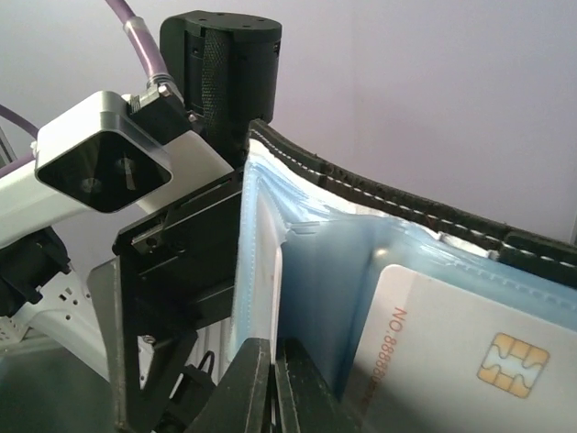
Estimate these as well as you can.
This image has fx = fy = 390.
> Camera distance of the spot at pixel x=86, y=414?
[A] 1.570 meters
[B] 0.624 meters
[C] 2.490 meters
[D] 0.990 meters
B
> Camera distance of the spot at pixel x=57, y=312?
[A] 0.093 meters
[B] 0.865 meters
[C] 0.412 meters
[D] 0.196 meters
C
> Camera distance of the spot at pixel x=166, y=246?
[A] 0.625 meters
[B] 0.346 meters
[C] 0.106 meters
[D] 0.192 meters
D
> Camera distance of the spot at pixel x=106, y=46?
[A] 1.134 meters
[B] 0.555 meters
B
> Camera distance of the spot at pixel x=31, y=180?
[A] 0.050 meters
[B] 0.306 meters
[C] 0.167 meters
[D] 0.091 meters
B
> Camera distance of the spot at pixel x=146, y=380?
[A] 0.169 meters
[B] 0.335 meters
A
